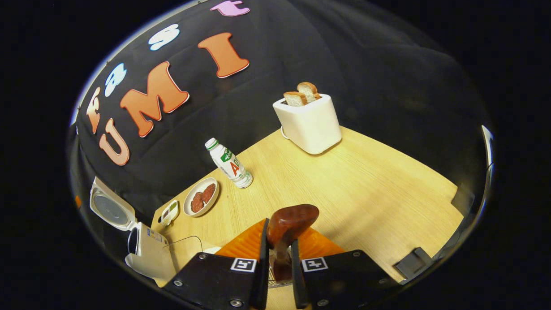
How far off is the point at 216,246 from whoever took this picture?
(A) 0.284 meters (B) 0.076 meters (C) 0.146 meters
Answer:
A
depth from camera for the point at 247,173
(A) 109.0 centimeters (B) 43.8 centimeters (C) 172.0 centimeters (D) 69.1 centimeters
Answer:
B
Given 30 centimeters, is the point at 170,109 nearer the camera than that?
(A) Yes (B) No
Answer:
B
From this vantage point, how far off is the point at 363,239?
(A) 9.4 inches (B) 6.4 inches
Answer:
B
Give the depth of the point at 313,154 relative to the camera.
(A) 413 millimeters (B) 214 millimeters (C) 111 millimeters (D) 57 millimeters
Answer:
A
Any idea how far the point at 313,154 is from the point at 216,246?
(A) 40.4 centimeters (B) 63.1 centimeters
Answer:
A
